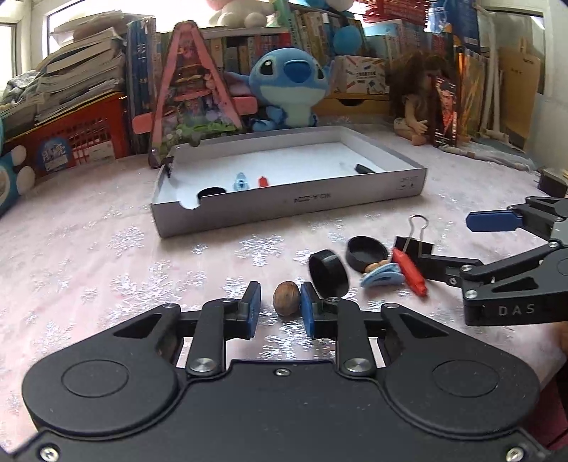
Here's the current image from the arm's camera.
[request] Tell me the distance from the viewpoint to pixel (135, 39).
[reply] 36.5 centimetres
[request] Find the distance between pixel (426, 301) and the camera.
[reply] 16.0 centimetres
[request] What's farther from the viewpoint: pixel (335, 107) or pixel (118, 160)?
[reply] pixel (335, 107)
[request] Note to self: check how much farther pixel (384, 17) is from the camera than pixel (178, 186).
[reply] 20.0 centimetres
[request] Need depth of pixel (152, 125) from the camera.
[reply] 38.2 centimetres
[request] How far would I have to move to get from pixel (335, 107) to pixel (152, 125) in a straight line?
[reply] 39.5 centimetres
